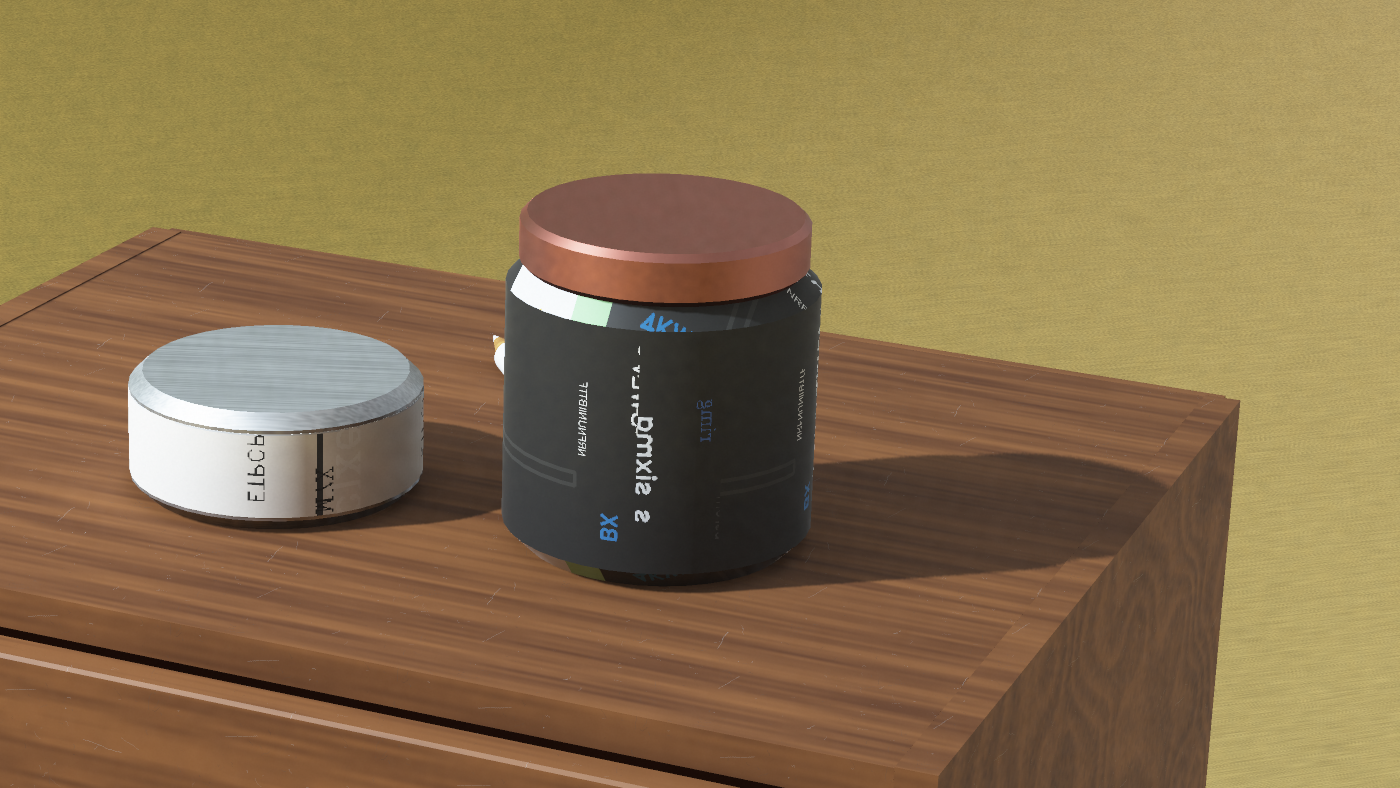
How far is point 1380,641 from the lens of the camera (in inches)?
85.66

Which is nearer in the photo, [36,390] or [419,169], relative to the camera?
[36,390]

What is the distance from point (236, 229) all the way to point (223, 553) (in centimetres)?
189.4

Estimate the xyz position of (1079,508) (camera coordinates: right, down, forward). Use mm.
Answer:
(111, 34, 1062)

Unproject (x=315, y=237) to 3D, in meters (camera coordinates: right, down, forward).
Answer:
(-0.304, -0.124, 2.866)

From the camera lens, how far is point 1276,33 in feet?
11.877

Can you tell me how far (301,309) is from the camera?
1211 mm

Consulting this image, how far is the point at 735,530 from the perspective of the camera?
990 millimetres

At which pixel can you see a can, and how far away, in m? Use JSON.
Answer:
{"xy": [276, 426], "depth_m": 1.012}

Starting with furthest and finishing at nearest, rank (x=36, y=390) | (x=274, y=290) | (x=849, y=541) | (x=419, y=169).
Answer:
(x=419, y=169), (x=274, y=290), (x=36, y=390), (x=849, y=541)

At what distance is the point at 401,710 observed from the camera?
4.170 feet

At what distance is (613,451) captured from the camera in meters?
0.978

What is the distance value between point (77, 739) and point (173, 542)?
70 mm

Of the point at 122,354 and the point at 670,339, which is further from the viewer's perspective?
the point at 122,354

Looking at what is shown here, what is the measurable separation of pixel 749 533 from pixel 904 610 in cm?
4.7

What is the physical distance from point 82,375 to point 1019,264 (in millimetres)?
1782

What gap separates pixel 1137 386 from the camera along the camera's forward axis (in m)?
1.166

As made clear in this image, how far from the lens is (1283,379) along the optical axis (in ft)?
8.607
